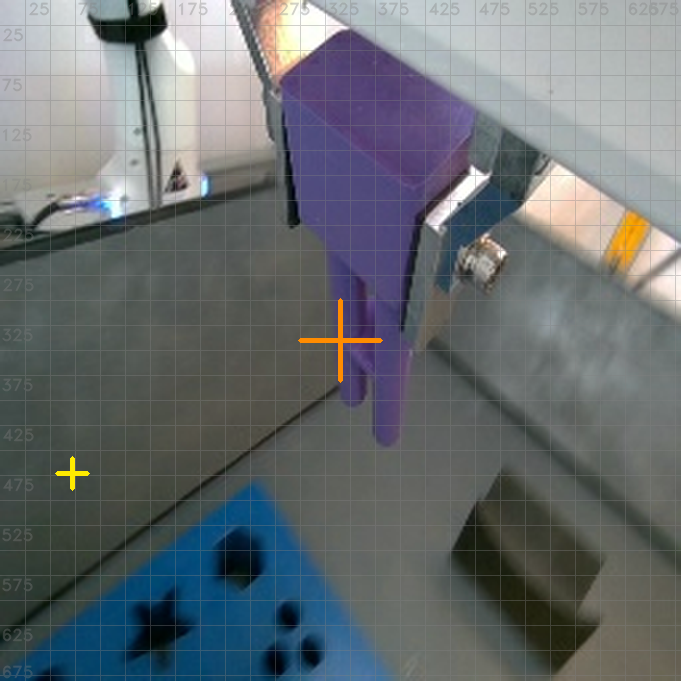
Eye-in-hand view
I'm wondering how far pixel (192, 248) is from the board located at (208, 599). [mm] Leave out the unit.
262
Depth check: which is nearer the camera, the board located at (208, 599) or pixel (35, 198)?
board located at (208, 599)
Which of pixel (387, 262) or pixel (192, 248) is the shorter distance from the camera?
pixel (387, 262)
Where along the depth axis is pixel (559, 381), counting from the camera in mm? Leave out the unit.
580
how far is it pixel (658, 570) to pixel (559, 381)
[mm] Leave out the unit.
196
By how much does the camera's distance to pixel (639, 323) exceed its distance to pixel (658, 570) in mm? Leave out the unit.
82
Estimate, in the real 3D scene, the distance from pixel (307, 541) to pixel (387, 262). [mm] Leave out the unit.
338
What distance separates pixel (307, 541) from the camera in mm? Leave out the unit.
422
